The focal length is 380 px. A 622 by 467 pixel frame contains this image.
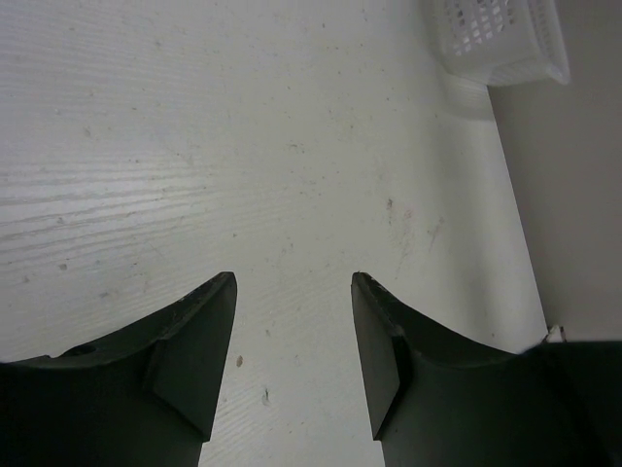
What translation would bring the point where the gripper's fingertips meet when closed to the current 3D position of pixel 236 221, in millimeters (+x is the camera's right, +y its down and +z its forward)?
(-34, -27, 70)

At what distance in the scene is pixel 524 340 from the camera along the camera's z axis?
536 millimetres

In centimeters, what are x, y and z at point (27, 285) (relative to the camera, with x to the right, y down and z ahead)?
(-10.7, 1.8, 14.5)

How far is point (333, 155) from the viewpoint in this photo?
0.965ft

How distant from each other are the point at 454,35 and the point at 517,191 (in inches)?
11.47

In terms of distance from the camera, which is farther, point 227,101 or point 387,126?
point 387,126

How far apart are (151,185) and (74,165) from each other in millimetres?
34

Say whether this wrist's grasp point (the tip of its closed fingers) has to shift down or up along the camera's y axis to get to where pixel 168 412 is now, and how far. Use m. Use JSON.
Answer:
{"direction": "down", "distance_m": 0.021}

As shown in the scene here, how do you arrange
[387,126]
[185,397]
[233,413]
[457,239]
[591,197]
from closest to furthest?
[185,397], [233,413], [387,126], [457,239], [591,197]

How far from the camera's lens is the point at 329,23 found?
0.319m

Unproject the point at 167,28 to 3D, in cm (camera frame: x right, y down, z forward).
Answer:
(-7.5, -11.6, 20.8)

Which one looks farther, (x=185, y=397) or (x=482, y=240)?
(x=482, y=240)

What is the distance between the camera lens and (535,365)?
3.8cm

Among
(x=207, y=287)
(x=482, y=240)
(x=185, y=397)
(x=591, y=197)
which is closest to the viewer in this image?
(x=185, y=397)

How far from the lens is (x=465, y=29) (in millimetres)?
457

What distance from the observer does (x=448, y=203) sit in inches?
16.84

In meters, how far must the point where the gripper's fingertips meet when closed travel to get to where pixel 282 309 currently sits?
0.088

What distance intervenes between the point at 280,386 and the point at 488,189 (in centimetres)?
43.8

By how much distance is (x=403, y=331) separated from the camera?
0.282 feet

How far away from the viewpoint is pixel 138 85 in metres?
0.190

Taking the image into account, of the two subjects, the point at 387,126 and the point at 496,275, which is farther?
the point at 496,275

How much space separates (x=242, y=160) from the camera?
230 millimetres

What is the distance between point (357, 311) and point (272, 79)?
0.187 m

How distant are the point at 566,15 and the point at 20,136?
72.8 cm

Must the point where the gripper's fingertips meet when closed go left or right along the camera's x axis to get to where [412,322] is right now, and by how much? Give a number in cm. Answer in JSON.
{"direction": "right", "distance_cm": 3.1}

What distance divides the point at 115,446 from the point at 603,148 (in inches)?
28.43

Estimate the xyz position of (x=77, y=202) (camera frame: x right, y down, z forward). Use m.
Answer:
(-0.098, -0.016, 0.162)
